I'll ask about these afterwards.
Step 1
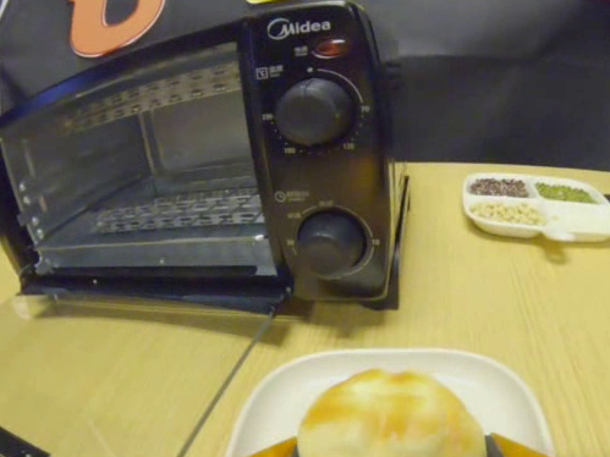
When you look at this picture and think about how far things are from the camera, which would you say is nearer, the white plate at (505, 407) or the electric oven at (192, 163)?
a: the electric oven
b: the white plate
b
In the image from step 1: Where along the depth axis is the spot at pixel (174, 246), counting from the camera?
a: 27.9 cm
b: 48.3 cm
a
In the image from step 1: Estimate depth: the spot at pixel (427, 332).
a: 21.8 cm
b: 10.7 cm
a
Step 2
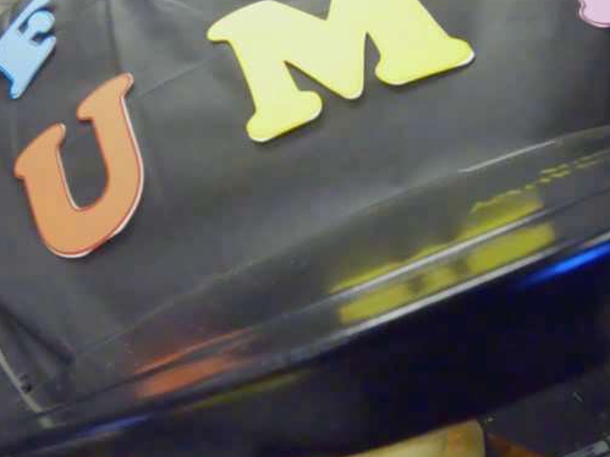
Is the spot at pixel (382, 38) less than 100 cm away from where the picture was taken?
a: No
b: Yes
b
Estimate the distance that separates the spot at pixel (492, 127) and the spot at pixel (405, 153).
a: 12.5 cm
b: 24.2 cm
a
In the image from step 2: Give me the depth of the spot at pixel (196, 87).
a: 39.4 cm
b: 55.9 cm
b
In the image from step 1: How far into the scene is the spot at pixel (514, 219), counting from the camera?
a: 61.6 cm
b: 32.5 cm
b
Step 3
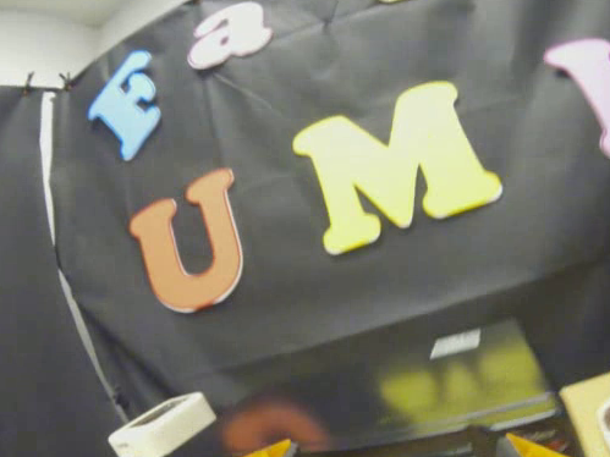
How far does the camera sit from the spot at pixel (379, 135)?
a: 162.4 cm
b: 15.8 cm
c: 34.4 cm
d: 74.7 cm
d
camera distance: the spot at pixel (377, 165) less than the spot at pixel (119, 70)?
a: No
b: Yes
b
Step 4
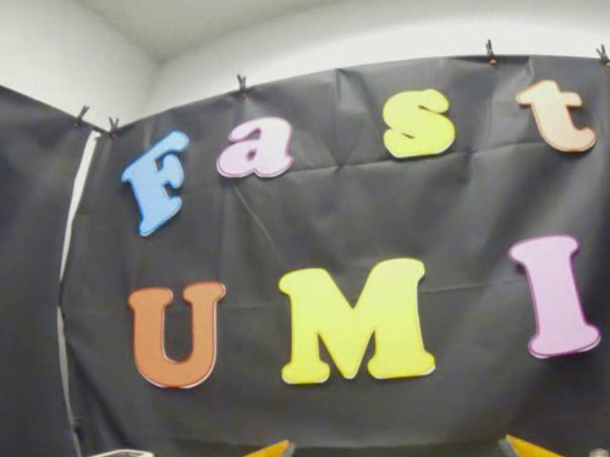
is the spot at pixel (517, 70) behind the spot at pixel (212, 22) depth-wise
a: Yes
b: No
b
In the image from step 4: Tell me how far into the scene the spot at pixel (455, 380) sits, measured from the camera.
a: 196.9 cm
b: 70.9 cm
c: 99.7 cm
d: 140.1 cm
b
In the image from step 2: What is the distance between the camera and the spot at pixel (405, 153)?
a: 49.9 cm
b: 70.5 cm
a
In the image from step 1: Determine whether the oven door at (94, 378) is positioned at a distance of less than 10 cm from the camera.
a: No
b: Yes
a
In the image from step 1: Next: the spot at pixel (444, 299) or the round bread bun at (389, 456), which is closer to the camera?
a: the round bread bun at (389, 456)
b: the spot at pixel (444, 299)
a
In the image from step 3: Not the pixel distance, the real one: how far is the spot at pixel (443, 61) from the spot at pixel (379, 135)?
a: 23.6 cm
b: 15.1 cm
a
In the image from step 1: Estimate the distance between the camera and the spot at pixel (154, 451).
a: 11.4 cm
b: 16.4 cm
b
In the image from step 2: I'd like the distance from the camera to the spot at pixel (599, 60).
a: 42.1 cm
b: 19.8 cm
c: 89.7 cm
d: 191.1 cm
a
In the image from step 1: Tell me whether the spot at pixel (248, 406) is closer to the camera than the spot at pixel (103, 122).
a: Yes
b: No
a
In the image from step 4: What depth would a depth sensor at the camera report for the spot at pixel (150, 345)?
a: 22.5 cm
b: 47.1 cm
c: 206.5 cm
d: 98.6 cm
d
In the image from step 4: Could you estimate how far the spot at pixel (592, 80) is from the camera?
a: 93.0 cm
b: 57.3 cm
a
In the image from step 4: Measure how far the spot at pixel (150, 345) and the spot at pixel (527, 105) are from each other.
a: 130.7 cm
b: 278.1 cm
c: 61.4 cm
a
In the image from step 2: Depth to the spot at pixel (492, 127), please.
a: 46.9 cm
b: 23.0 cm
a
